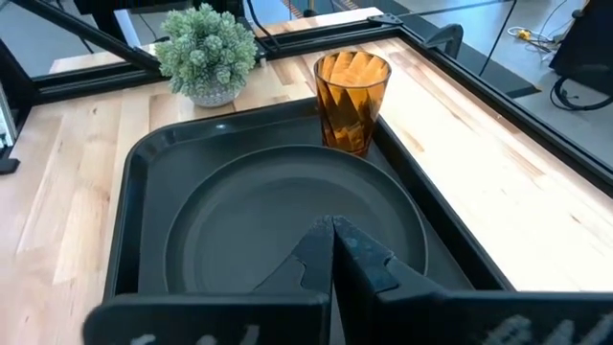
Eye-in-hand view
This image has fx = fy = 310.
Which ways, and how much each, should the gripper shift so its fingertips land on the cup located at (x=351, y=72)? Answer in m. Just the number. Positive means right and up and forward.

0.052, 0.039, 0.332

